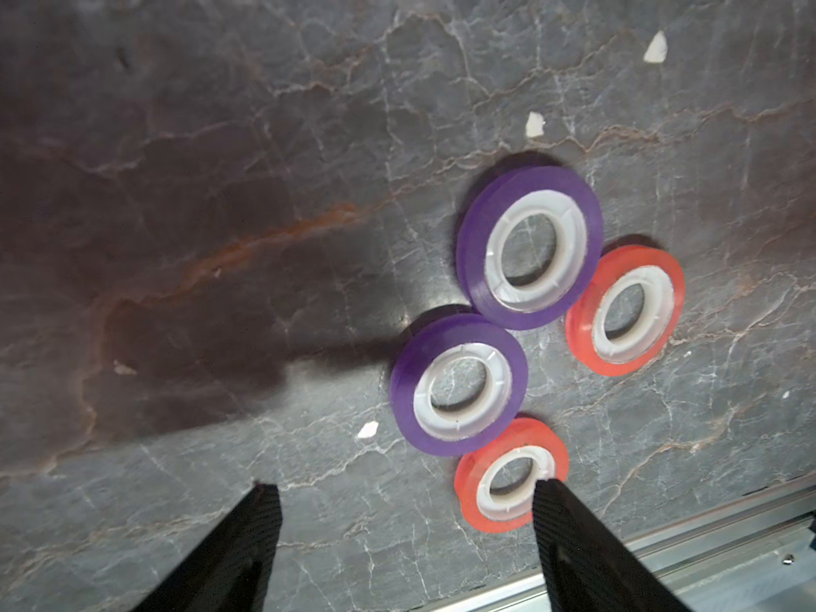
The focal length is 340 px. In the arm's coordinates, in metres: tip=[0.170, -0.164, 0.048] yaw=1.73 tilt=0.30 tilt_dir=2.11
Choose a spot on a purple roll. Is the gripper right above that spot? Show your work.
Purple roll: pixel (460, 384)
Spot straight below the gripper: (378, 408)
Gap right in the image ≈ 0.033 m
Gap up in the image ≈ 0.005 m
Image right, in the arm's axes = (cos(yaw), sin(yaw)) = (cos(1.73), sin(1.73)) = (-0.159, 0.987)
Image up, in the arm's axes = (-sin(yaw), cos(yaw)) = (-0.987, -0.159)
Move = gap right × image right + gap up × image up = 0.033 × (-0.159, 0.987) + 0.005 × (-0.987, -0.159) = (-0.010, 0.032) m
New position = tip + move = (0.170, -0.164) + (-0.010, 0.032) = (0.160, -0.132) m
Length of the move = √((-0.010)² + 0.032²) = 0.034 m
Lined up (within 0.02 m)? 0.034 ≥ 0.02, so no
